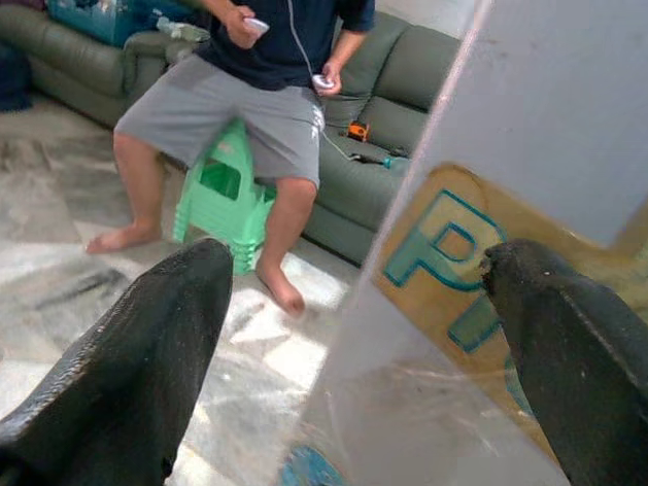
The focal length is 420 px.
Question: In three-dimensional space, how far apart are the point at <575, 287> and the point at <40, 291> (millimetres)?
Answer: About 1319 mm.

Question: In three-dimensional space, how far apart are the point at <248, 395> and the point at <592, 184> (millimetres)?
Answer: About 1038 mm.

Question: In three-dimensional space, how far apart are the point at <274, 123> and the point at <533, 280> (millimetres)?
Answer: About 1099 mm.

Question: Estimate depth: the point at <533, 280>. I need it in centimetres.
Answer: Approximately 8.2 cm.

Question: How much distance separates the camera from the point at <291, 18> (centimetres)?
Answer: About 106.8 cm.

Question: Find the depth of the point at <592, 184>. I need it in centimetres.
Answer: 10.1 cm, roughly.

